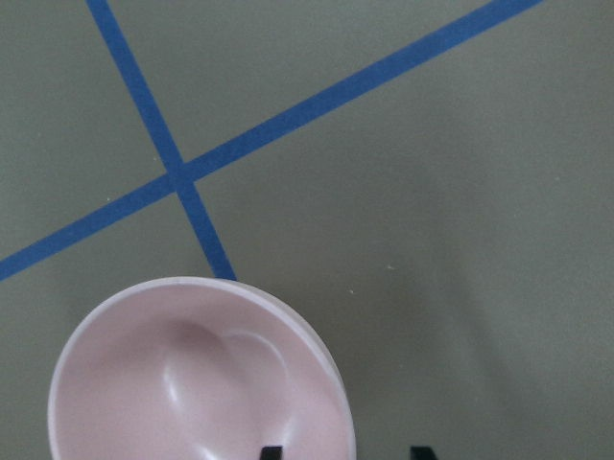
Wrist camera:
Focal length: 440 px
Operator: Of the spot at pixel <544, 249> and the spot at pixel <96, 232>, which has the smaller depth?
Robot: spot at pixel <544, 249>
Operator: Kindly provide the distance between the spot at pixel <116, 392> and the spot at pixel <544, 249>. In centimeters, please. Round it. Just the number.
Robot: 20
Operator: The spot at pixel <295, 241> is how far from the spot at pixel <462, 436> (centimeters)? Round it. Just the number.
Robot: 12
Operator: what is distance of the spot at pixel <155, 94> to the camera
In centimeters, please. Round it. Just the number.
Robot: 22
